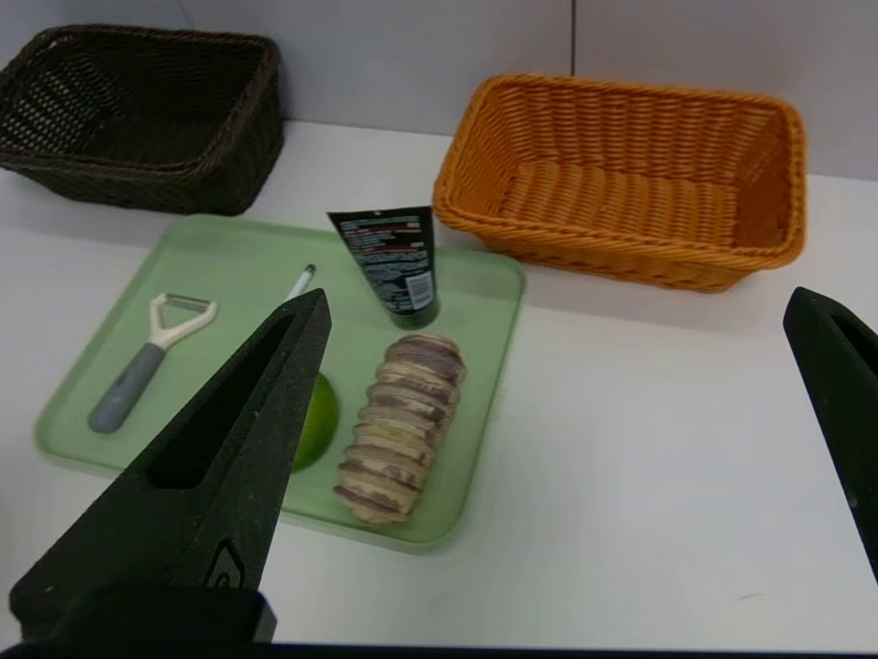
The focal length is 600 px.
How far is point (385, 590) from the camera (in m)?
0.413
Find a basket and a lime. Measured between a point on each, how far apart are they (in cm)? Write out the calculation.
Basket: pixel (623, 181), depth ~ 58.4 cm
Lime: pixel (326, 422), depth ~ 46.2 cm
Difference in the image plane ~ 33.6 cm
Depth difference = 58.4 - 46.2 = 12.2 cm
Total distance = sqrt(difference in the image plane**2 + depth difference**2) = sqrt(33.6**2 + 12.2**2) = 35.7 cm
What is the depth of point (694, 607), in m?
0.390
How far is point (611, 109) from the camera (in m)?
0.549
